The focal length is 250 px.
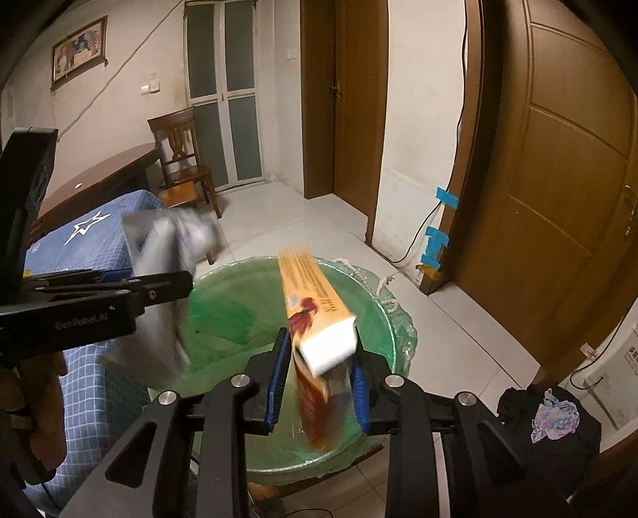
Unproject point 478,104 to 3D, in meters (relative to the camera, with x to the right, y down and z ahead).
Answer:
(0.627, -0.647, 0.626)

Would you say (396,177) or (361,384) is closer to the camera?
(361,384)

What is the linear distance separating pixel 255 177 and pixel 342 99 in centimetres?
128.7

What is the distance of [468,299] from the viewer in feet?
4.00

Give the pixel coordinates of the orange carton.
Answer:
(315, 311)

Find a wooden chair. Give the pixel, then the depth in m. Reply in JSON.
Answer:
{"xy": [184, 171], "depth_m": 1.815}

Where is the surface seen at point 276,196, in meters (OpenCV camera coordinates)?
(-0.383, -0.697, 2.213)

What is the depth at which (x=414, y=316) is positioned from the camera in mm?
1165

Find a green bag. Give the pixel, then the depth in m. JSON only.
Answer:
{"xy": [247, 315], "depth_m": 0.294}

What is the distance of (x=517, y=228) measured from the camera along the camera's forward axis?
85.4 cm

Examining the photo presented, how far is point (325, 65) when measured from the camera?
1.44 metres

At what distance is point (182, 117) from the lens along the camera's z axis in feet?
5.08

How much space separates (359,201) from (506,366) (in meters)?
1.61

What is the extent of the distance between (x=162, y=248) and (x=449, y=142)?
1105 mm

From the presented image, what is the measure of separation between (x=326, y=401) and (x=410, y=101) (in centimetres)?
125.2

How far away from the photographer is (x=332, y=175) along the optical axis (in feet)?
7.01

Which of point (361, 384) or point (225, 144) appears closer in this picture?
point (361, 384)

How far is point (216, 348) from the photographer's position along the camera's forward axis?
26.9cm

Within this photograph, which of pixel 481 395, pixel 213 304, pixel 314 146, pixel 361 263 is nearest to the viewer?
pixel 213 304

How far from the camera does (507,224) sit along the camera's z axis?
0.90m
